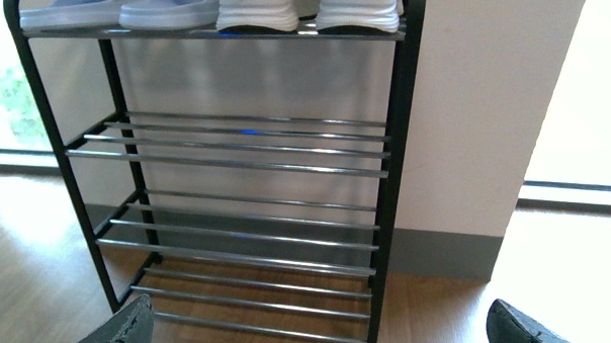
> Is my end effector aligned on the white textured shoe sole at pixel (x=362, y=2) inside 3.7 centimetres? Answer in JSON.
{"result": false}
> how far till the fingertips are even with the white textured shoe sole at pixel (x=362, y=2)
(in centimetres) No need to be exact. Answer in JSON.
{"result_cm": 39}
